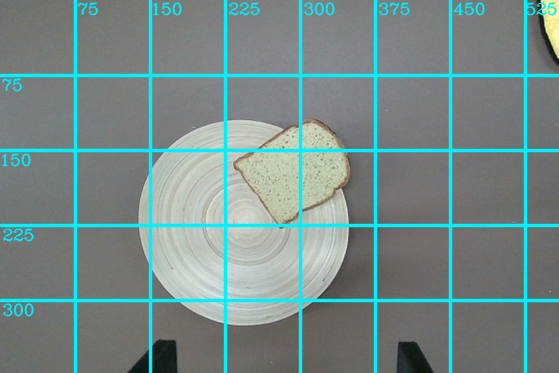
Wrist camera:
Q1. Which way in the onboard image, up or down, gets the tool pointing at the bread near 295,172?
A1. up

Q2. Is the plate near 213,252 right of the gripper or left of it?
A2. left

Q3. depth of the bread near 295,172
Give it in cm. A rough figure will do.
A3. 51

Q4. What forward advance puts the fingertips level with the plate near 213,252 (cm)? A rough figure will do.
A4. 40

